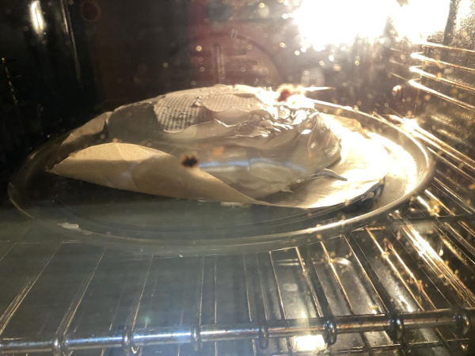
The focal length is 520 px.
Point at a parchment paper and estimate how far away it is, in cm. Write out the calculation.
Location: (213, 189)
Opposite edges: (49, 170), (384, 172)
Span in the image = sqrt((384 - 49)^2 + (172 - 170)^2) = 335 px
True span: about 25.0 cm
Distance from the camera = focal length * true span / span in the image = 520 * 25.0 / 335 = 38.8 cm
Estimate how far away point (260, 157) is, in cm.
39.6
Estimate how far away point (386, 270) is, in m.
0.411
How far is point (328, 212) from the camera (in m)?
0.364
